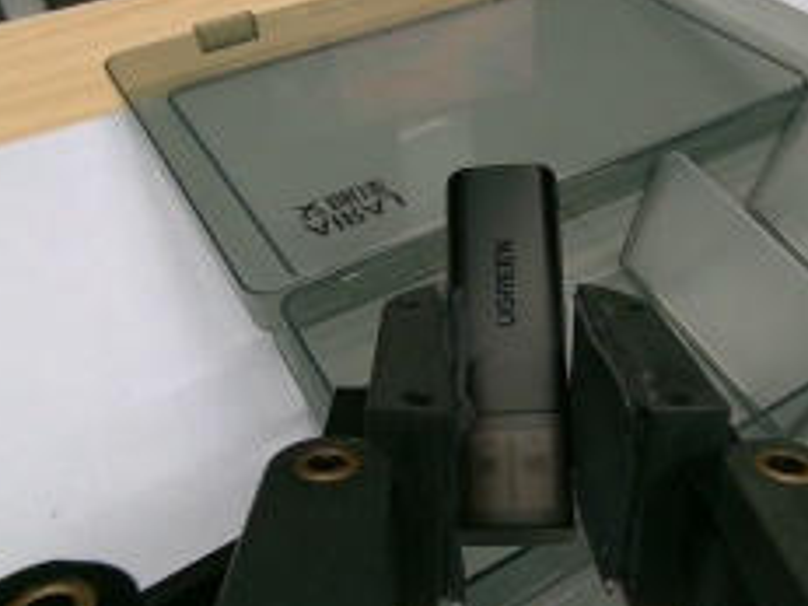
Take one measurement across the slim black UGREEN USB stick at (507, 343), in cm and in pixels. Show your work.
Real size ≈ 5.4 cm
Opposite edges: (500, 165), (516, 540)
Size in the image = sqrt((516 - 500)^2 + (540 - 165)^2) = 375 px
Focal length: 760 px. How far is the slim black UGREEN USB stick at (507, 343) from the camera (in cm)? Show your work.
Depth = focal length * real size / size in the image = 760 * 5.4 / 375 = 10.9 cm
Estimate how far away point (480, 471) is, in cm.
9.8
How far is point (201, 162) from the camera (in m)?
0.21
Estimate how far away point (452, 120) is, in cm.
23.3
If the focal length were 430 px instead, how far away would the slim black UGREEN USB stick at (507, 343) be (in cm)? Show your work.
Depth = focal length * real size / size in the image = 430 * 5.4 / 375 = 6.2 cm
